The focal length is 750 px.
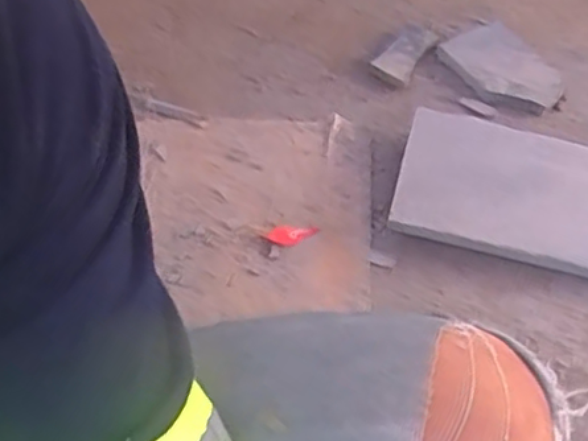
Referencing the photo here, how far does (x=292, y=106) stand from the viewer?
107.4 cm

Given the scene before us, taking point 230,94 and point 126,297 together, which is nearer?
point 126,297

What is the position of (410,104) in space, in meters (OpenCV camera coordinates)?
(0.167, -0.166, 1.075)

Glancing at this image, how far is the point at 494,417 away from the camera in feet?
1.04

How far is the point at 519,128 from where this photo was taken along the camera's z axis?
3.393 feet

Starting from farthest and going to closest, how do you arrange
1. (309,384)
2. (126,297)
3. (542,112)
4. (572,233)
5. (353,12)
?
(353,12) > (542,112) > (572,233) > (309,384) > (126,297)

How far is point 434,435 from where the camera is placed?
320mm

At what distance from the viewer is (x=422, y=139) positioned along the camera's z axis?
38.29 inches

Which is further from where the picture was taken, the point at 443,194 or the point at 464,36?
the point at 464,36

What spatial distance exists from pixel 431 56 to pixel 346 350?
33.18 inches

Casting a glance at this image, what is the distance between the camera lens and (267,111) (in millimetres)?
1073

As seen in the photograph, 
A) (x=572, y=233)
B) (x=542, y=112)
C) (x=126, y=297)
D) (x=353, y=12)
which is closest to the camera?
(x=126, y=297)

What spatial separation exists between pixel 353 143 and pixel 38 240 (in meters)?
0.80

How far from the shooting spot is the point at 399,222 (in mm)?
904

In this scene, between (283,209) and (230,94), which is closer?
(283,209)

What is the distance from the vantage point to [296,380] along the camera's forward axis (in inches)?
14.02

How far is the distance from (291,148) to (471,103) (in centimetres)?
27.2

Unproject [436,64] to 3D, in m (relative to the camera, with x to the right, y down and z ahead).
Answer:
(0.213, -0.233, 1.114)

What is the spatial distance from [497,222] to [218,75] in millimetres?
472

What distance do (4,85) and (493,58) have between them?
96.7cm

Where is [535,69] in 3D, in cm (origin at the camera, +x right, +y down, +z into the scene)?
(35.5, -22.2, 109.2)

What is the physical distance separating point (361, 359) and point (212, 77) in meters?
0.85

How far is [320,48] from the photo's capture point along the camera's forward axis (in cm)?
114.4
